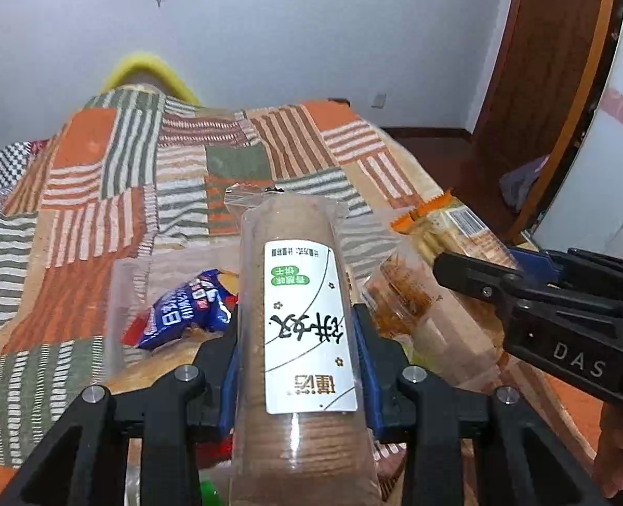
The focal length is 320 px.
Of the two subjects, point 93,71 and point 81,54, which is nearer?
point 81,54

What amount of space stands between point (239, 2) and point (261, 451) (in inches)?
58.24

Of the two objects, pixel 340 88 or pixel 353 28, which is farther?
pixel 340 88

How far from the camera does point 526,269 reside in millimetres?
148

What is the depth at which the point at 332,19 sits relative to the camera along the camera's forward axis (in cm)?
121.5

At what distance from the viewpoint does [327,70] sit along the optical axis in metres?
1.420

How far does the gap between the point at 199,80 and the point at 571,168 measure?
162.1 cm

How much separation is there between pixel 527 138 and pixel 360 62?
113.8cm

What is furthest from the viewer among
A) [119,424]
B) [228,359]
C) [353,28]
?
[353,28]

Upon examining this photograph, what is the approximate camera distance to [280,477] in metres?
0.067

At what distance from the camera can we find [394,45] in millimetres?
1421

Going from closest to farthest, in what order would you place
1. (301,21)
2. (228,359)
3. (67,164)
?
(228,359), (67,164), (301,21)

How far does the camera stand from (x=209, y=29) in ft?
3.485

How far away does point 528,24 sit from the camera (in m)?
1.232

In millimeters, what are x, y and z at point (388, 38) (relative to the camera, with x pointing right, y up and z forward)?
(422, 1128, 1377)

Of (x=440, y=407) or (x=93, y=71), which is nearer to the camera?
(x=440, y=407)

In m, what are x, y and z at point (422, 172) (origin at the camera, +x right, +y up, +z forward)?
(0.201, 0.143, 0.540)

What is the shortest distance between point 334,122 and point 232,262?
47.9 centimetres

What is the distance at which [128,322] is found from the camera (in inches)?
6.92

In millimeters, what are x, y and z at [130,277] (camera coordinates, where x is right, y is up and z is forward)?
(-128, -19, 200)

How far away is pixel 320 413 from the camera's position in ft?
0.247

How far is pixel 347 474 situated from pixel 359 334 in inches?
1.80

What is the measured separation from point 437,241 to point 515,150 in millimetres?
2063
